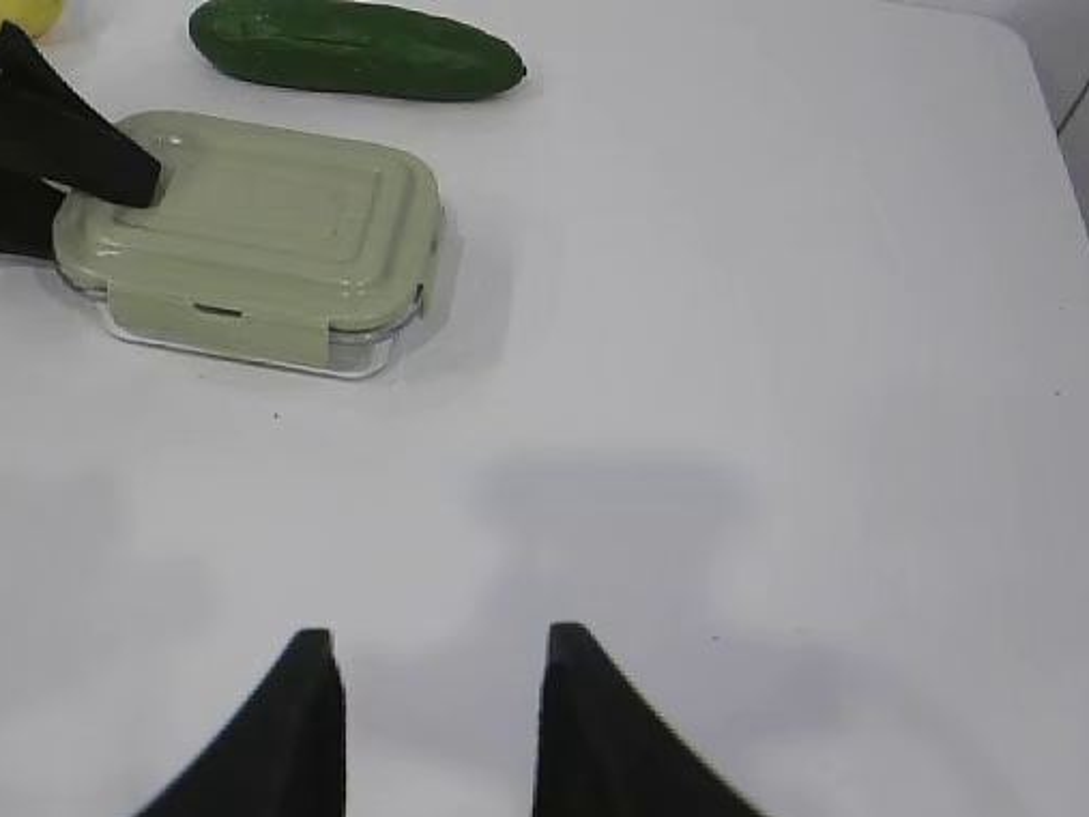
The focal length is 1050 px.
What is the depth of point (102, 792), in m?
0.34
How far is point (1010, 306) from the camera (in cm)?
50.0
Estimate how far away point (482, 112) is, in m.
0.56
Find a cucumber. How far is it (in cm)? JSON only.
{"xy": [327, 44], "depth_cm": 53.7}
